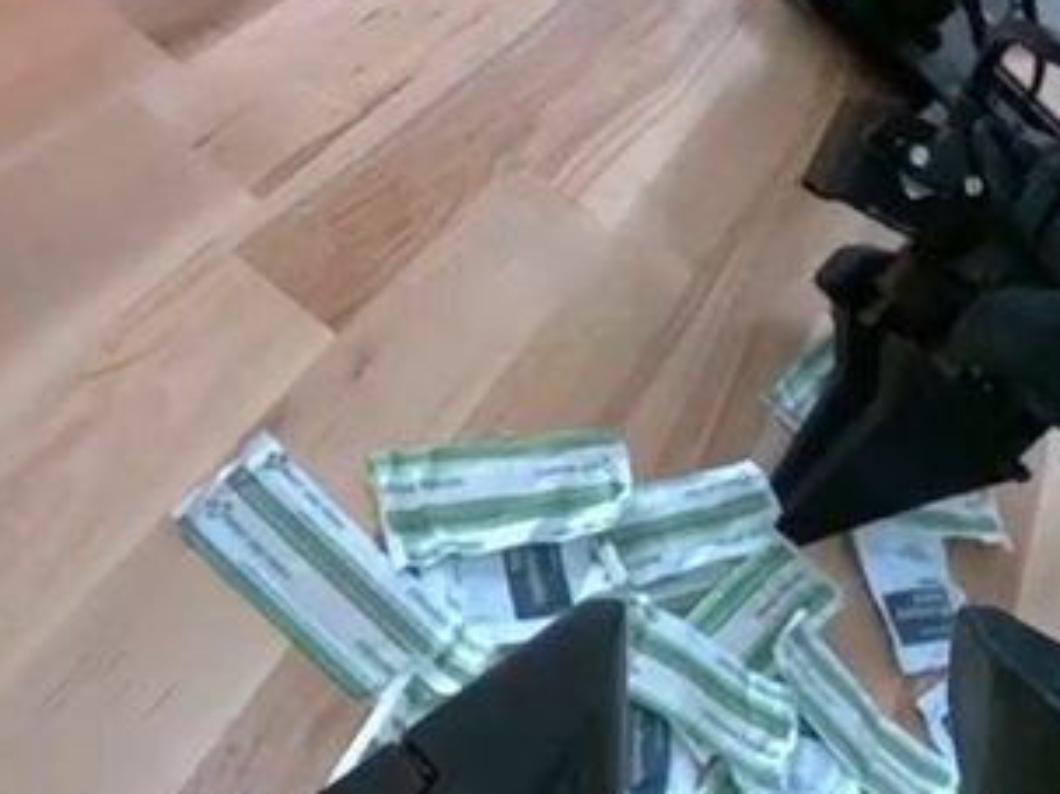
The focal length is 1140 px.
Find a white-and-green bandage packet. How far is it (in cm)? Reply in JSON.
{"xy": [907, 778], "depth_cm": 38.2}
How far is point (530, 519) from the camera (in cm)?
34.2
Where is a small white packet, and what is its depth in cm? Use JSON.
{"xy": [470, 498], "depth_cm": 33.5}
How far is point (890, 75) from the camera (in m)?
0.619
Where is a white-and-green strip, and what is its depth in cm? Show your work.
Position in the image: (697, 522)
Edge pixels: (679, 476), (708, 566)
Apparent span = sqrt((708 - 679)**2 + (566 - 476)**2) = 95 px
True span ~ 3.2 cm
Distance from the camera = focal length * true span / apparent span = 1140 * 3.2 / 95 = 38.4 cm
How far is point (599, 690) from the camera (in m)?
0.088
